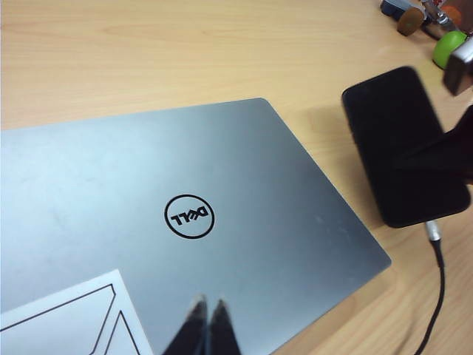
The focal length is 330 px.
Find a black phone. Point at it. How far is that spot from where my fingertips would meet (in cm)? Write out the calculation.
Where the fingertips would meet: at (209, 313), depth ≈ 9.5 cm
Black phone: at (393, 121), depth ≈ 35.7 cm
Forward = object depth - fingertip depth = 35.7 - 9.5 = 26.2 cm
Right of the fingertips ≈ 16.9 cm
Down from the fingertips ≈ -9.8 cm
Straight-line distance = √(forward² + right² + down²) = √(26.2² + 16.9² + (-9.8)²) = 32.7 cm
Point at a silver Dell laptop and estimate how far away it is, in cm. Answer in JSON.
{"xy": [135, 214], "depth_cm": 24.8}
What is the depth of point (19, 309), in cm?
18.8
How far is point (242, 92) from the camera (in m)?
0.427
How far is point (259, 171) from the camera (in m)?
0.323
